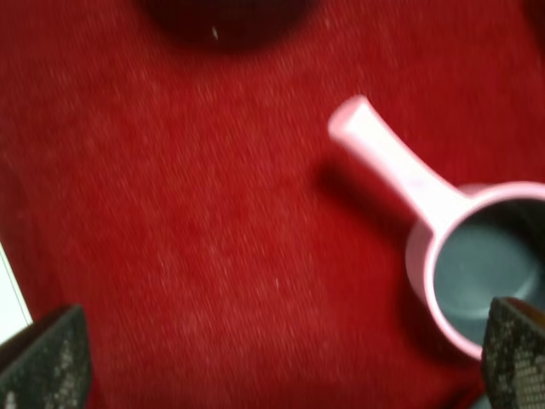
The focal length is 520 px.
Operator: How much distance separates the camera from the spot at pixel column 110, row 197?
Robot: The spot at pixel column 110, row 197 sits about 291 millimeters away.
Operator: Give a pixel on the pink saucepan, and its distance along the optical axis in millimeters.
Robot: column 485, row 265, 294 millimeters
